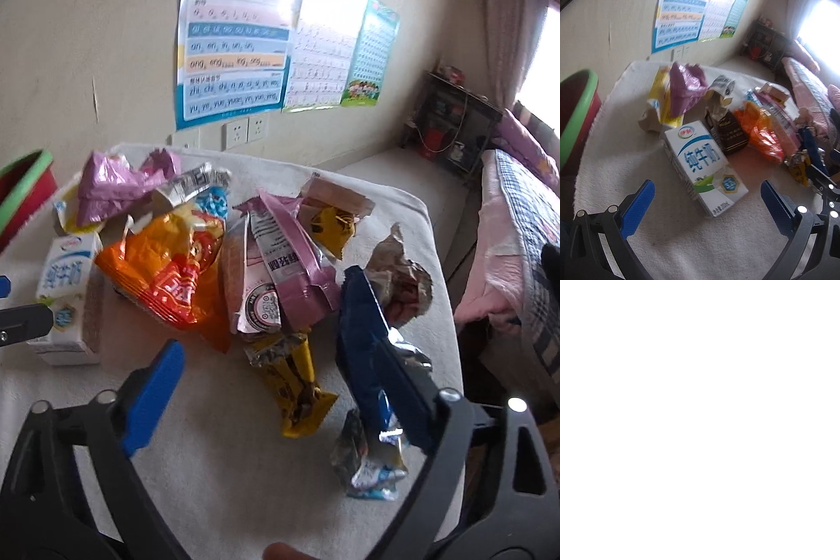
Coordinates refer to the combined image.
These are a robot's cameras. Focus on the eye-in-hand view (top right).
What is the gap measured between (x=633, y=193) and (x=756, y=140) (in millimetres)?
161

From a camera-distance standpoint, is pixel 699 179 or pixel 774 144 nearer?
pixel 699 179

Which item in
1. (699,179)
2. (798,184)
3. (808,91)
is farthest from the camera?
(808,91)

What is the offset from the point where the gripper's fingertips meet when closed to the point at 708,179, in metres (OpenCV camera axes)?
(0.000, 0.001, 0.003)

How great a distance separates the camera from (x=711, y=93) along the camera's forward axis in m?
0.21

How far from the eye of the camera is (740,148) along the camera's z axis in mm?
201

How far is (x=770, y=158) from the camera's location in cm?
16.0

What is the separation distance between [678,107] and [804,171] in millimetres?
242

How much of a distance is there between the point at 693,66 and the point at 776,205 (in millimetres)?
258

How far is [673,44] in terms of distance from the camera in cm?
53.0

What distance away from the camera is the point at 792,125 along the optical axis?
0.21m

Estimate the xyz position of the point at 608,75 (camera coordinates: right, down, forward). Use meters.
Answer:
(-0.318, -0.223, 0.333)

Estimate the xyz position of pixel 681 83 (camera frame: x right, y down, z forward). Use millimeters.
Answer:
(-24, -74, 161)

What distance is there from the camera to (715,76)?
0.32m

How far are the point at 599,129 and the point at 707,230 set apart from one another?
21.8 centimetres

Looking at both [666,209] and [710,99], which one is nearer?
[666,209]

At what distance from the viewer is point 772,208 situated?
0.08 m

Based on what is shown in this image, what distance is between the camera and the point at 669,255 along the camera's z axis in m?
0.11

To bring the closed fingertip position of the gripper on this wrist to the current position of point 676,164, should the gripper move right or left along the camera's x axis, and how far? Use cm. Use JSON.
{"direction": "left", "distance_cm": 3.5}

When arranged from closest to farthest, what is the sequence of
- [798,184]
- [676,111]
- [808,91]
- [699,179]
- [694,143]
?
[699,179], [694,143], [676,111], [798,184], [808,91]

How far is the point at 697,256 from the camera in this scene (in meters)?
0.11

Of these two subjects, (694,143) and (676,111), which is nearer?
(694,143)

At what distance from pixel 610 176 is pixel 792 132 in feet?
1.01

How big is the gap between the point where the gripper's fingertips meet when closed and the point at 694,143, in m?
0.05

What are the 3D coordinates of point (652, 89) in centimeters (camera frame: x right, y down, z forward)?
(-6.7, -7.1, 16.8)

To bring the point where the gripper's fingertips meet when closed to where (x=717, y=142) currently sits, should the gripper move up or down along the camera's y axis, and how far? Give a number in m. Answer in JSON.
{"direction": "up", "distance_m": 0.036}

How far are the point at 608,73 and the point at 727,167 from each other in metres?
0.47
